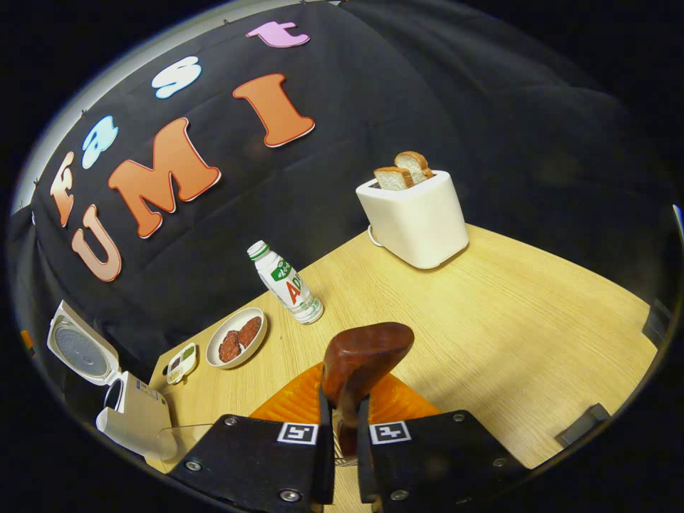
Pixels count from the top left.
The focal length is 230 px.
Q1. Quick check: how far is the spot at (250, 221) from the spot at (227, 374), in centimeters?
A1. That's roughly 51.8 centimeters.

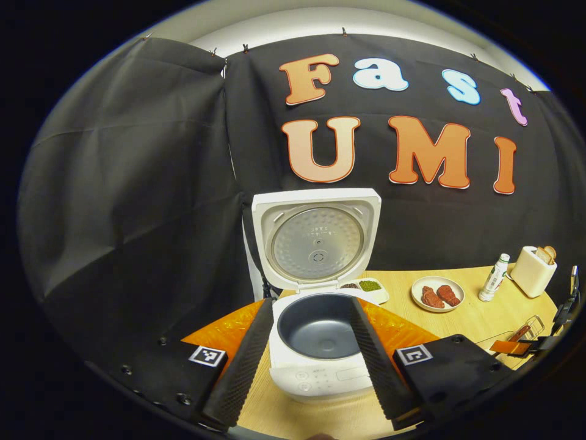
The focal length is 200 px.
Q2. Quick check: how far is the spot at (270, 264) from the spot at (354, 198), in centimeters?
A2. That's roughly 22.0 centimeters.

